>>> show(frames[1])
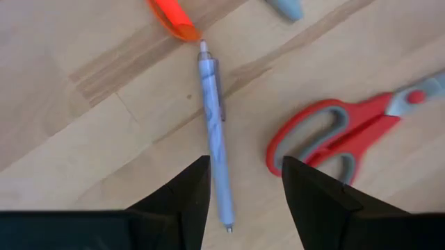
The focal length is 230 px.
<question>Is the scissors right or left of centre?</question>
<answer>right</answer>
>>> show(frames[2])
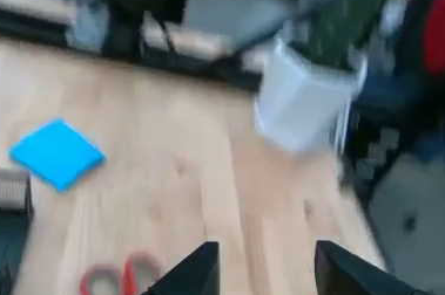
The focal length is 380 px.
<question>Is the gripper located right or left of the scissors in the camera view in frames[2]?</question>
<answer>right</answer>
